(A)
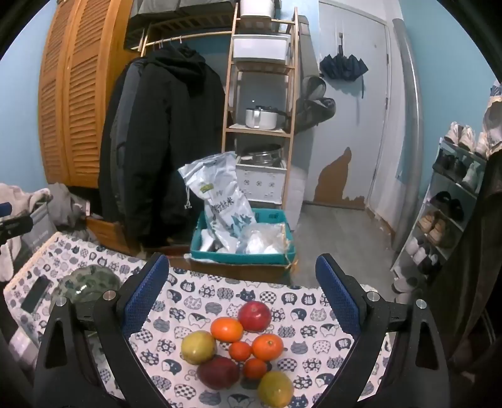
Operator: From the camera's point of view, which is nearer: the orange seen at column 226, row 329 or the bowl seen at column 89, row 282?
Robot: orange
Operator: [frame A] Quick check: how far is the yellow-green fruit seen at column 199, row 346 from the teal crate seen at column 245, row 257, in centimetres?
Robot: 35.6
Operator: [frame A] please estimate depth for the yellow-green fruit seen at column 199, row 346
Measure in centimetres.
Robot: 26.5
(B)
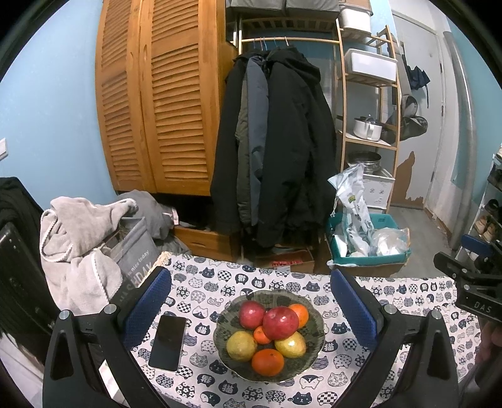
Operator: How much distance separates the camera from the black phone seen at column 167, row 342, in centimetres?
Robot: 35.2
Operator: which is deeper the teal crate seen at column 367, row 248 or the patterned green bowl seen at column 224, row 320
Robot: teal crate
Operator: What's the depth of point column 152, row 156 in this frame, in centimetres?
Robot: 80.5
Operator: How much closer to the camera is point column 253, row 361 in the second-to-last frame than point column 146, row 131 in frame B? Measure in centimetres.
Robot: 47.2
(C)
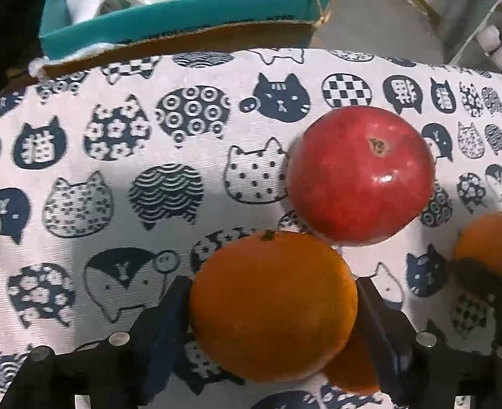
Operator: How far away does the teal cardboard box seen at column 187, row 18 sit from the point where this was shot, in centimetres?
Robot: 26.0
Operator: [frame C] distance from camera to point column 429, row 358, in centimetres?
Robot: 5.9
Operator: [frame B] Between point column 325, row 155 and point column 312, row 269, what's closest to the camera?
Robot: point column 325, row 155
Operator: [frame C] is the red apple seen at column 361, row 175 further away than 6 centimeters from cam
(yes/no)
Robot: yes
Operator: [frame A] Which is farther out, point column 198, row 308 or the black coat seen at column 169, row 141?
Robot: black coat seen at column 169, row 141
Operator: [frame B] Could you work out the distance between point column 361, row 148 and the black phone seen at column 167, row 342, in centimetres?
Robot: 125.8
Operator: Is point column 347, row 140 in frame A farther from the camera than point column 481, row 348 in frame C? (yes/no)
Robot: yes
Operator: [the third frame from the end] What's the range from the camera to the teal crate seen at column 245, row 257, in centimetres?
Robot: 60.1
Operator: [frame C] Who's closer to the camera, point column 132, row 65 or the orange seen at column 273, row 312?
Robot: orange seen at column 273, row 312
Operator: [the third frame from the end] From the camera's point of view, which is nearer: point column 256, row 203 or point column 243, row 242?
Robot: point column 243, row 242
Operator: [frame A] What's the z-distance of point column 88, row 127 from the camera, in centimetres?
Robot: 63.9
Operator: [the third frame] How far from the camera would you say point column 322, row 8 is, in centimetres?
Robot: 30.4
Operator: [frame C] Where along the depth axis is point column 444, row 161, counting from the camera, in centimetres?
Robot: 19.5
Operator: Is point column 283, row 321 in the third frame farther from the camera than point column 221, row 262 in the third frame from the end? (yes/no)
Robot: no
